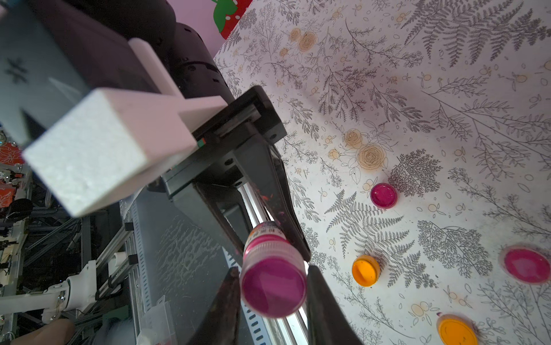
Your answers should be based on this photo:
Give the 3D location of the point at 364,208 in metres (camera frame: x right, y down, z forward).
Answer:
(0.138, 0.055, 0.289)

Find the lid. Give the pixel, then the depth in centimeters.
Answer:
[273,284], 8.4 centimeters

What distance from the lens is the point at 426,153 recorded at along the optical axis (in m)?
0.252

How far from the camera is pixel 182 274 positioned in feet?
1.694

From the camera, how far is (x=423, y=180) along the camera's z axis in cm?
25.2

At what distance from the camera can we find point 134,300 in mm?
650

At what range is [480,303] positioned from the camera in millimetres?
215

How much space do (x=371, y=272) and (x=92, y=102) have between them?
1.033 ft

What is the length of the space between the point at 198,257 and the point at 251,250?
0.460 meters

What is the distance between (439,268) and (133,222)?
33.81 inches

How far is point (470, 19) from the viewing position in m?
0.238

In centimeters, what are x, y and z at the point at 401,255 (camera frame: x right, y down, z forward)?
(17.5, 10.8, 25.9)

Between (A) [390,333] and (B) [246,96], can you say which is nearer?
(B) [246,96]

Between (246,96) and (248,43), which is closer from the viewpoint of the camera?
(246,96)

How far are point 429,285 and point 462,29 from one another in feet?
0.992

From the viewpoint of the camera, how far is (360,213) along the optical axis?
0.291 meters

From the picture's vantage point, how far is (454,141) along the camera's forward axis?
0.237 m

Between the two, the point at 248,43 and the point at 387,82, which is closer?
the point at 387,82
